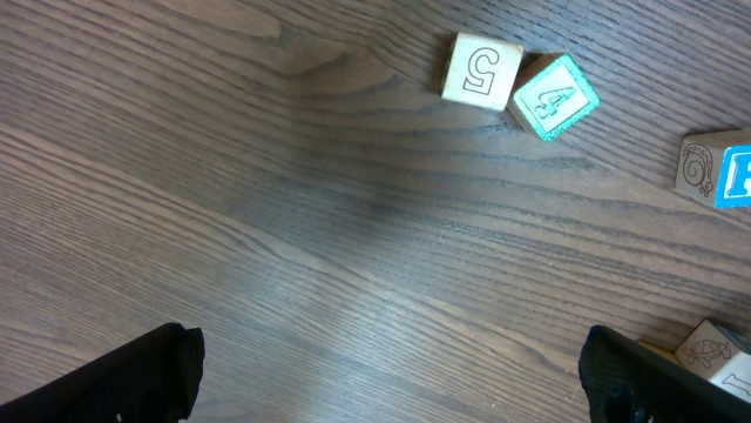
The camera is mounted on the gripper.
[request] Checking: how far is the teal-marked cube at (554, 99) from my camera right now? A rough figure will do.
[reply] 7 in
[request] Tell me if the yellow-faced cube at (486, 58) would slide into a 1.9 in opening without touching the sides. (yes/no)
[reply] Yes
